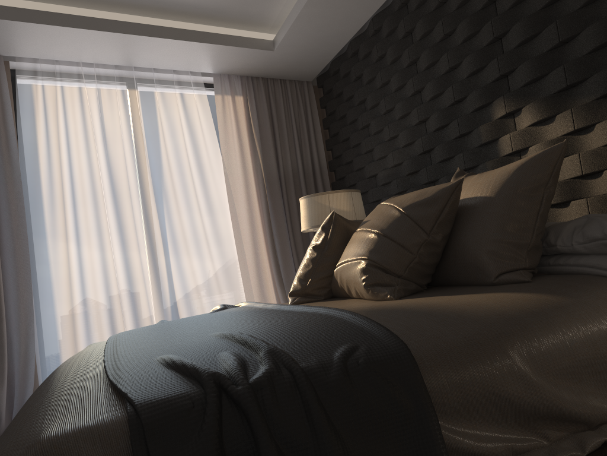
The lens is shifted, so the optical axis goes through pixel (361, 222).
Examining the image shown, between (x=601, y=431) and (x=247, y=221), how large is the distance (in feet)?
11.7

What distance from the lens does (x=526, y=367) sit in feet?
4.04

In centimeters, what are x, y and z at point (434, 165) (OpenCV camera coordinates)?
(47, -36, 330)

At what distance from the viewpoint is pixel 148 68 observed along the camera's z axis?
4.17 meters

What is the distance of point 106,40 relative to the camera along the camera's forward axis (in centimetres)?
359

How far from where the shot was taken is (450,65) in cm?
303

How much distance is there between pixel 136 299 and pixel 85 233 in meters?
0.60

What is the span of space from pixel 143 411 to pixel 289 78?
4258 millimetres

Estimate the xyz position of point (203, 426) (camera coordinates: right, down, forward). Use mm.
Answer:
(-277, 356, 914)

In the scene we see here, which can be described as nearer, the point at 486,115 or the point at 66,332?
the point at 486,115

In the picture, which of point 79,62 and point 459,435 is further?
point 79,62

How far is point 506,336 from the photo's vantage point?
1267 millimetres

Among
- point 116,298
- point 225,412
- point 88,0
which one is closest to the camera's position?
point 225,412

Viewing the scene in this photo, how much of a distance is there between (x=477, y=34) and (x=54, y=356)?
11.2ft

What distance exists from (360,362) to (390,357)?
0.23 feet

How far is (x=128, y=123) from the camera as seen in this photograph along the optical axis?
4.06m

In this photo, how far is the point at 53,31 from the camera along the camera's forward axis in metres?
3.37

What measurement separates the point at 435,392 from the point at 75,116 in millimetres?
3704

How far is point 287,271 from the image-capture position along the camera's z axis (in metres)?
4.50

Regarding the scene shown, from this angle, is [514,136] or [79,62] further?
[79,62]

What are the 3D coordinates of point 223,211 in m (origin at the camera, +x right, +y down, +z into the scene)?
(-1.15, -0.09, 4.36)

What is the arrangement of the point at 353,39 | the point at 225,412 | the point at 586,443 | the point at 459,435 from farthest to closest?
1. the point at 353,39
2. the point at 586,443
3. the point at 459,435
4. the point at 225,412

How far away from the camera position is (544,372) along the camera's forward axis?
1248mm
